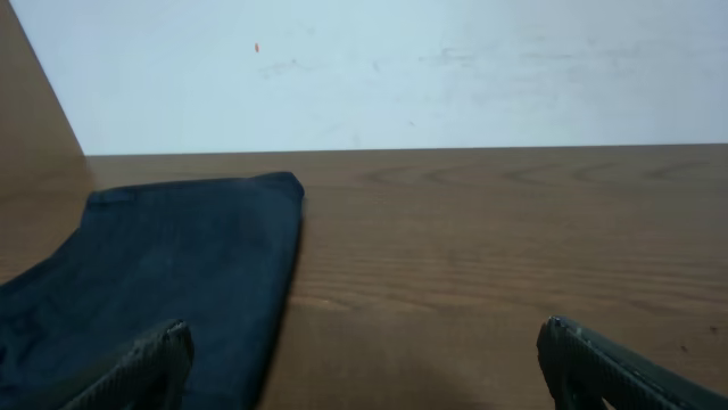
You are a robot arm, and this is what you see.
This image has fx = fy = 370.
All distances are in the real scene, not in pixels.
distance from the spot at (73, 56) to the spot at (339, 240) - 20.7 inches.
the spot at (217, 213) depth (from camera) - 15.2 inches.
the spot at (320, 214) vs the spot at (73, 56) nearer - The spot at (320, 214).
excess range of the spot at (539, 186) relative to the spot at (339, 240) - 3.1 inches.
